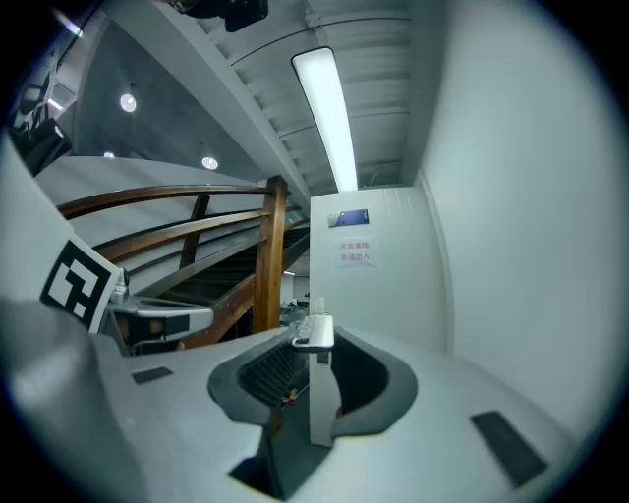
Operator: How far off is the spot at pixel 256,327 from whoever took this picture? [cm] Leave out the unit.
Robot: 98.6
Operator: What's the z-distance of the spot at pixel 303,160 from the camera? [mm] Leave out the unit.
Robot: 1380
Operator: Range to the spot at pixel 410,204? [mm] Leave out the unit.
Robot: 900
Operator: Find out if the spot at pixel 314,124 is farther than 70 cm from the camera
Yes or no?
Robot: yes
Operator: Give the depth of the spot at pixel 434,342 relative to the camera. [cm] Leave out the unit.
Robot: 66.2
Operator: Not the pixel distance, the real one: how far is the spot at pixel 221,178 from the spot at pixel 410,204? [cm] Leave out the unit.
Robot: 267.7
